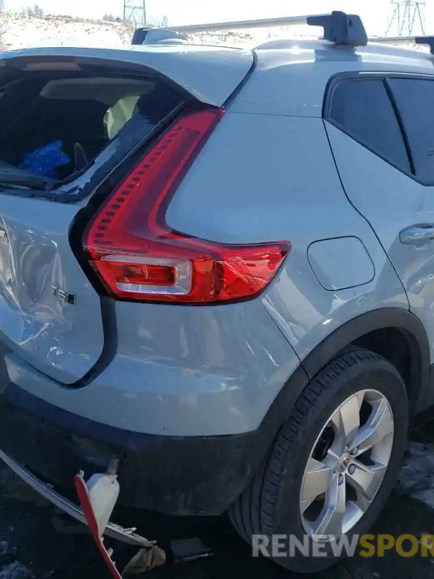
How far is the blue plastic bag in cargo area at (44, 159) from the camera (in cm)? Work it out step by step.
Endpoints: (19, 165), (63, 145)
Actual size ≈ 19.6 cm
Size in the image = √((63 - 19)² + (165 - 145)²) = 48 px
Focal length ≈ 670 px
Depth = focal length · actual size / size in the image = 670 · 19.6 / 48 = 273.6 cm
